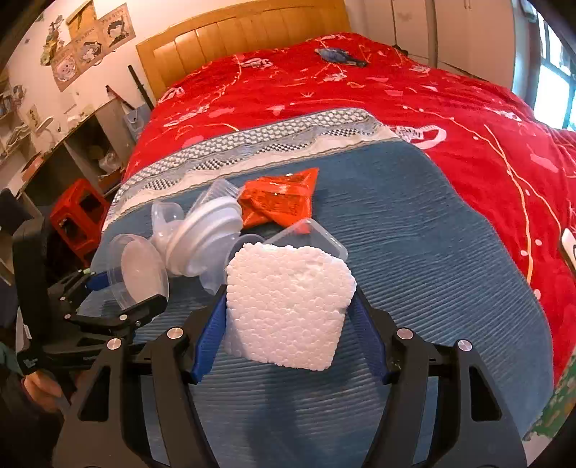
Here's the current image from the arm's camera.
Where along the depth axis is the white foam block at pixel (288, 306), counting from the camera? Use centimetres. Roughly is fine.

Close to 10 centimetres.

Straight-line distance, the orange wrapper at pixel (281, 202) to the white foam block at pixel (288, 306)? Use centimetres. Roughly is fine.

~15 centimetres

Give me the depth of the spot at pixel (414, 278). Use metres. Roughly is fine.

Maybe 0.17 metres.

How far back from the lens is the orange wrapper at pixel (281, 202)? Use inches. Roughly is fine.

Around 9 inches.

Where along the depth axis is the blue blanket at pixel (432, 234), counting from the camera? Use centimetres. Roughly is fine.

Depth: 20 centimetres.

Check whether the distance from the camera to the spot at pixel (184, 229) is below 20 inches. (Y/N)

Y

